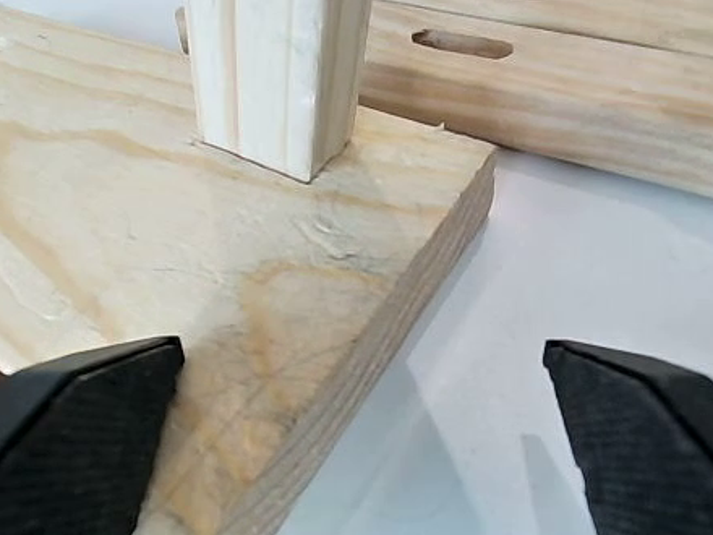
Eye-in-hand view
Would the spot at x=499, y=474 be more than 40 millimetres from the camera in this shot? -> yes
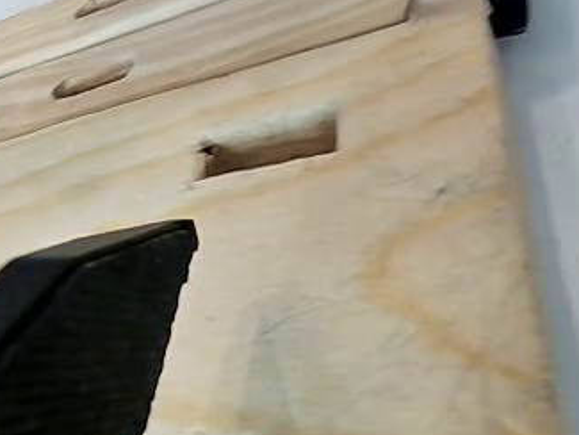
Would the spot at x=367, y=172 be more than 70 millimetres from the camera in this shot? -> yes
